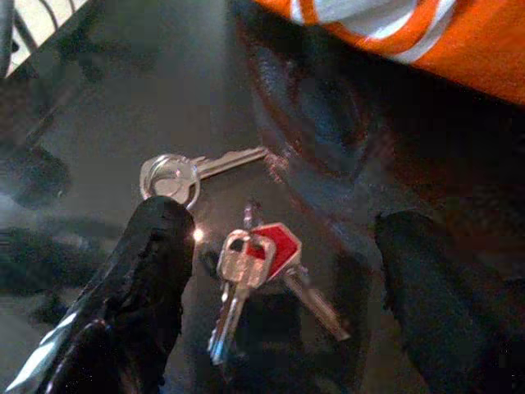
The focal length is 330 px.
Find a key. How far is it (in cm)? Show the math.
Pixel: (243, 271)
Endpoints: (212, 360), (254, 235)
Span in the image = √((254 − 212)² + (360 − 235)²) = 132 px
True span ≈ 4.9 cm
Depth = focal length × true span ÷ span in the image = 330 × 4.9 ÷ 132 = 12.3 cm
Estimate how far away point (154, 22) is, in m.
0.193
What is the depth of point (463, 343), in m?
0.064
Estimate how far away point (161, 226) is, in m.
0.080
